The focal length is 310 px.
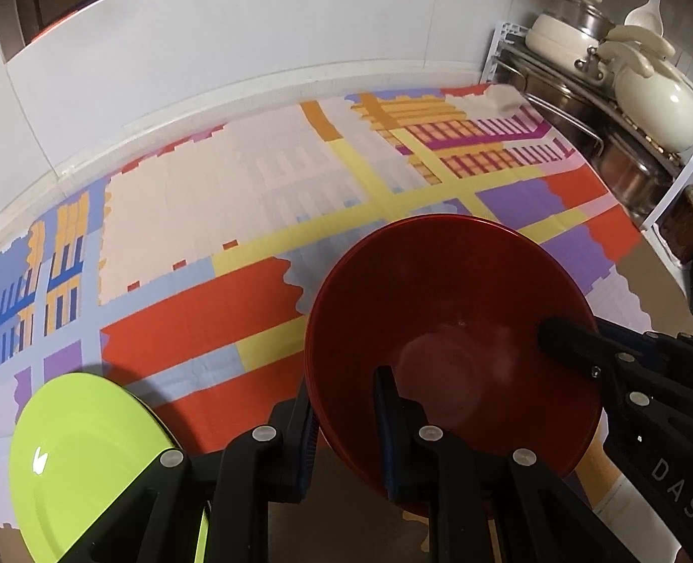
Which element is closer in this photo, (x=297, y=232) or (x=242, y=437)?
(x=242, y=437)

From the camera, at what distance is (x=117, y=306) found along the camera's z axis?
218 millimetres

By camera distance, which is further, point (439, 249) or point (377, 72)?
point (377, 72)

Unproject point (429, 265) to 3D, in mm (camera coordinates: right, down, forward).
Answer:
(38, -8, 140)

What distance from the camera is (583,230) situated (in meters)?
0.291

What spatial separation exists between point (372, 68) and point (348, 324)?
1.409 ft

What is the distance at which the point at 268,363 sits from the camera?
7.93 inches

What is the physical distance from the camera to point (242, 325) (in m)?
0.216

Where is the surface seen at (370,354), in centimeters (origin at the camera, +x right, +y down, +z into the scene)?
(1.1, 3.3, 13.6)

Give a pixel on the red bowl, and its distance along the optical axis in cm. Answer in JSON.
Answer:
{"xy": [453, 338], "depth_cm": 15.0}

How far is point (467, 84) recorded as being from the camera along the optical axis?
45.9cm

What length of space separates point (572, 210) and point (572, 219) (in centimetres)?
1.9

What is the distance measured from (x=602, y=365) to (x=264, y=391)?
0.619 feet

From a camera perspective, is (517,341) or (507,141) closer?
(517,341)

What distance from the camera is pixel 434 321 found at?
5.95 inches

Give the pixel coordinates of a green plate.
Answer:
(86, 463)

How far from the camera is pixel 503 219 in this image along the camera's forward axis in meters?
0.287

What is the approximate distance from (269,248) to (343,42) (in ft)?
1.057

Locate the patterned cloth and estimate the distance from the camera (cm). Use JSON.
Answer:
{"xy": [192, 207], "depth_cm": 27.9}

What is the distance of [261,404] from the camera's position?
186 millimetres
